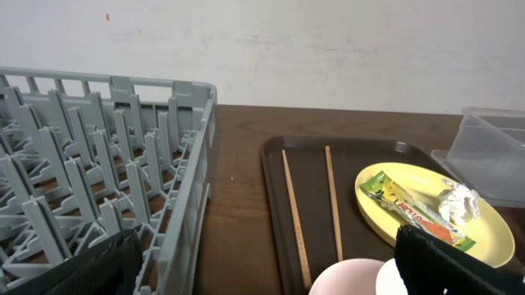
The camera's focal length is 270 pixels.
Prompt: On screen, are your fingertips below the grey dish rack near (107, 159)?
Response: yes

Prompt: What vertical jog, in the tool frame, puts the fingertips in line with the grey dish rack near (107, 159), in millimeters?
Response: down: 69

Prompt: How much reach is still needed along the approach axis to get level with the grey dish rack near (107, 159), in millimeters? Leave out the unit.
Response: 188

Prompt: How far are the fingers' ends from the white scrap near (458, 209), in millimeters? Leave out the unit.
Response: 341

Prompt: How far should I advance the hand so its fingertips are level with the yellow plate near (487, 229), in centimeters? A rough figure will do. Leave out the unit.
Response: 18

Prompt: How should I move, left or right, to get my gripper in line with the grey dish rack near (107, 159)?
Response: left

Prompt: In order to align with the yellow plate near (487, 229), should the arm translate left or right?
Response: right

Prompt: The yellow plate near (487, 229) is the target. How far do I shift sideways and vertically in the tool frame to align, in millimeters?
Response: right: 280, down: 165

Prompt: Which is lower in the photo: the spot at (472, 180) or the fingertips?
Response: the fingertips

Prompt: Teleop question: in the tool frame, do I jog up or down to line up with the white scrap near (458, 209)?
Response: down

